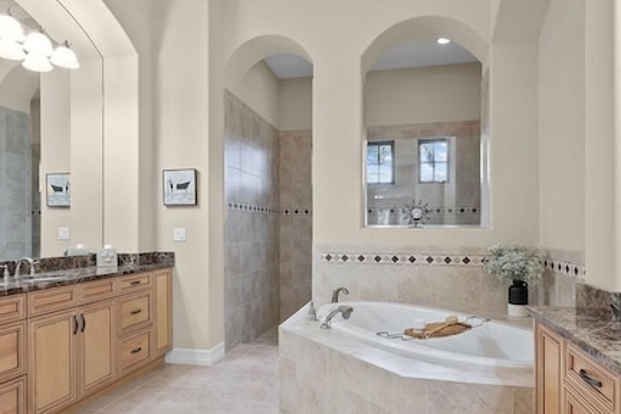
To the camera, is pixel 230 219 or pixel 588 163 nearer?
pixel 588 163

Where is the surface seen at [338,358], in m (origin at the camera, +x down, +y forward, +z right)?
(0.75, 2.09, 0.14)

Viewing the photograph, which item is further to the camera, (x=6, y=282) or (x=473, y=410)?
(x=6, y=282)

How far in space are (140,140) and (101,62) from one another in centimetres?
71

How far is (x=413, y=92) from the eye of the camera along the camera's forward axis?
5.32 m

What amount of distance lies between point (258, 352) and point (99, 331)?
1521 millimetres

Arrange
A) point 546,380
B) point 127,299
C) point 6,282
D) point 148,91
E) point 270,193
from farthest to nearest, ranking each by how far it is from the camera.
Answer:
point 270,193 → point 148,91 → point 127,299 → point 6,282 → point 546,380

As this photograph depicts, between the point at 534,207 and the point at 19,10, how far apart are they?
3.90 meters

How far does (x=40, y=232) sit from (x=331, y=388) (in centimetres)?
235

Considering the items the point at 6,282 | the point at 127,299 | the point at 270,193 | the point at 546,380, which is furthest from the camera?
the point at 270,193

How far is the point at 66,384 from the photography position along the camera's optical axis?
94.2 inches

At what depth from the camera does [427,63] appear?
17.0 ft

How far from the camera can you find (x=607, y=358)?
1020mm

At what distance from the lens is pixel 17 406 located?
6.80 ft

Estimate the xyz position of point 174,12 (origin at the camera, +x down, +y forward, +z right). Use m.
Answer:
(-1.60, 3.66, -1.13)

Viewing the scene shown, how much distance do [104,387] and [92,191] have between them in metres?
1.52

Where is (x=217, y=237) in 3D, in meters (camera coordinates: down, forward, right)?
(0.27, 3.62, -0.78)

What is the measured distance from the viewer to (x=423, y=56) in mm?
4980

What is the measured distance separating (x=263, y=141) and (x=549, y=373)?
158 inches

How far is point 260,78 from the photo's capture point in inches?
194

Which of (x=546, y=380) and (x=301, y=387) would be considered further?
(x=301, y=387)

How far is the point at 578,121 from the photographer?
2339 millimetres

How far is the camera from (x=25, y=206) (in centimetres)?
294
